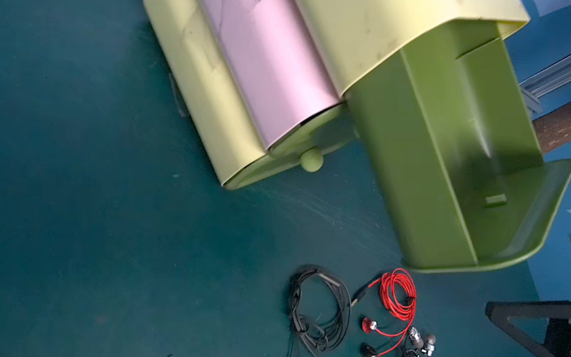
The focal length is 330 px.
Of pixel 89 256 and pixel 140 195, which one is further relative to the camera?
pixel 140 195

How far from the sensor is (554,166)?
11.27 inches

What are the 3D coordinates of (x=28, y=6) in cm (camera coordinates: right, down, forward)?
(-21.7, -13.6, 26.0)

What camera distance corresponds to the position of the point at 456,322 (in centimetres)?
47.2

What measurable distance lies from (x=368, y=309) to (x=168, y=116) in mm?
290

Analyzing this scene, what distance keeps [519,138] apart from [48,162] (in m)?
0.390

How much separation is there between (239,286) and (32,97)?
22.1cm

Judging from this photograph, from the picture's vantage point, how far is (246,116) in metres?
0.269

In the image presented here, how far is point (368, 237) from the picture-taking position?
41.9 cm

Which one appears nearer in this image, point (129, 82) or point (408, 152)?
point (408, 152)

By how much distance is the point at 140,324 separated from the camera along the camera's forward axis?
23.6 cm

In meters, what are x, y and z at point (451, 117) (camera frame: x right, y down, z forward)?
(0.151, -0.053, 0.319)

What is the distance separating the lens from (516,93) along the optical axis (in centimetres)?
30.7

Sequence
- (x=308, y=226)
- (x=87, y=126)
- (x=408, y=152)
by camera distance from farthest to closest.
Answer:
(x=308, y=226), (x=87, y=126), (x=408, y=152)

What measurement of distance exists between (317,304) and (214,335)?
0.115m

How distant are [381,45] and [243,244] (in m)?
0.201

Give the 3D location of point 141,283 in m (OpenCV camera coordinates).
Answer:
(-0.111, 0.075, 0.245)

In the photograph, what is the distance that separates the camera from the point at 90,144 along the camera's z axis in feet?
0.836

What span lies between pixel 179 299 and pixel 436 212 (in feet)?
0.640

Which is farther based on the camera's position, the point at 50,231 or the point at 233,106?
the point at 233,106

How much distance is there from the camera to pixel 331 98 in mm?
221

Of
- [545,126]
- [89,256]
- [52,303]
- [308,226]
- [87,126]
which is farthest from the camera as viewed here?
[545,126]

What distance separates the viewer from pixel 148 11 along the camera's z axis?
0.305 meters
